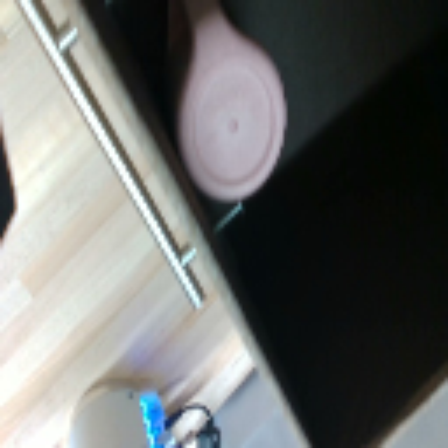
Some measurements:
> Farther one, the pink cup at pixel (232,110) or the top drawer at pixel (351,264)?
top drawer
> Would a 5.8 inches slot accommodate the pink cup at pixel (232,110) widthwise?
yep
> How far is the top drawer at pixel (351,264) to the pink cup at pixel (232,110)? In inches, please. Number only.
6.1
